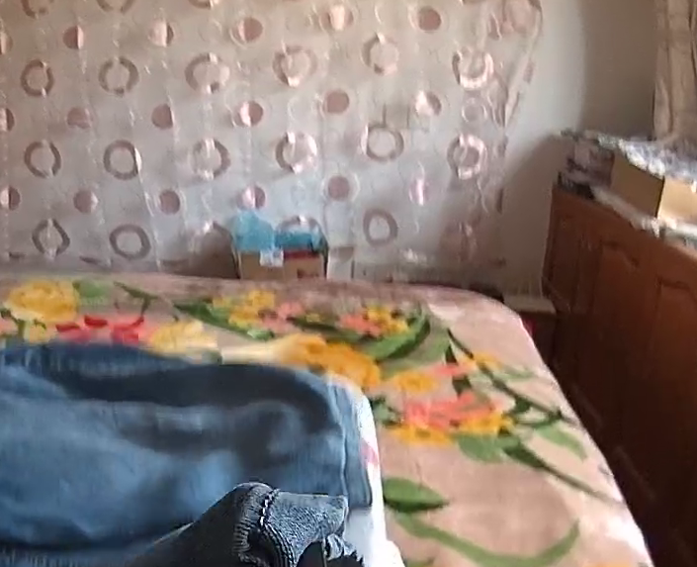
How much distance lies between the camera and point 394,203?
7.583 ft

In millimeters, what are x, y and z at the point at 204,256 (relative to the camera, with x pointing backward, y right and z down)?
(-2356, -546, -109)

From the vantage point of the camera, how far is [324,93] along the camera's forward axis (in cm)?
219.4

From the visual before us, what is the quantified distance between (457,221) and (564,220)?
40.1cm

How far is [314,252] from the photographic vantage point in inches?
85.74

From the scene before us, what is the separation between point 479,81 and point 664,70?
67.9 centimetres

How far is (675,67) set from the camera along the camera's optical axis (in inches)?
72.27

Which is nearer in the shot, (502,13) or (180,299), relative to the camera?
(180,299)

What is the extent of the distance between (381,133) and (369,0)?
19.51 inches

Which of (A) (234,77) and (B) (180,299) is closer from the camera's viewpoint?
(B) (180,299)

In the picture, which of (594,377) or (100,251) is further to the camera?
(100,251)

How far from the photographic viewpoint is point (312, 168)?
2.288 metres

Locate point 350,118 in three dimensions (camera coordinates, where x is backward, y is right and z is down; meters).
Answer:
(-2.225, 0.018, -0.603)

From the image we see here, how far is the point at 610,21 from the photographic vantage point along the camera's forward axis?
2108 millimetres

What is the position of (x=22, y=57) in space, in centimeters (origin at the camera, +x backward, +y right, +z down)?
(-204.7, -118.2, -92.2)

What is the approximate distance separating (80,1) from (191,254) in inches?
42.83

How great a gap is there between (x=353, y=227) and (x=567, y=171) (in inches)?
33.27

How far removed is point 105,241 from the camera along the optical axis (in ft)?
7.577

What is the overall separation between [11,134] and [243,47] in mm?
946

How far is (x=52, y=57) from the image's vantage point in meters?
2.059

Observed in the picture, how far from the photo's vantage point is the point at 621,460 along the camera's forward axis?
168.3 centimetres
